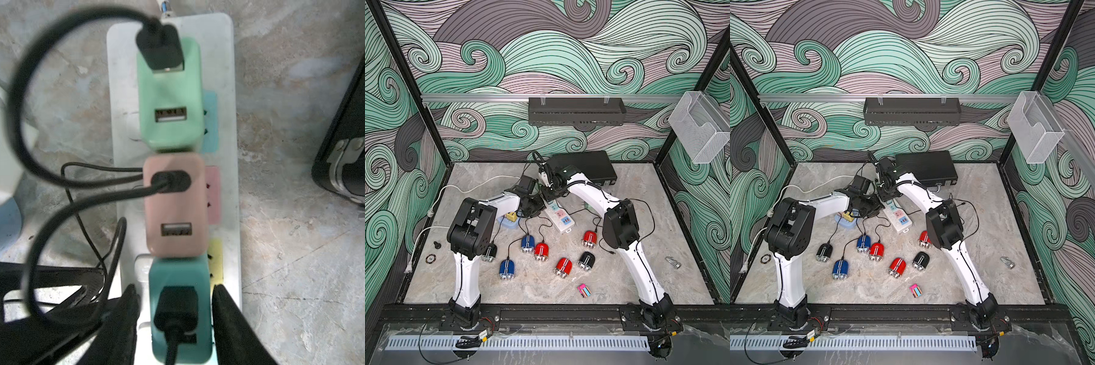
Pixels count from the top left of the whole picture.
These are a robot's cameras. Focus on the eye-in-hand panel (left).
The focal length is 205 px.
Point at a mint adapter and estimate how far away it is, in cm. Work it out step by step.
Position in the image: (167, 92)
Edges: (138, 96), (203, 93)
Size in pixels = sqrt((203 - 138)^2 + (96 - 93)^2) = 65 px
Actual size ≈ 2.5 cm
Depth = focal length * actual size / size in pixels = 205 * 2.5 / 65 = 7.9 cm
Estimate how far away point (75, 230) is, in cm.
16.2
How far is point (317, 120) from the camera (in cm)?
14.9
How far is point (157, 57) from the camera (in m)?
0.07
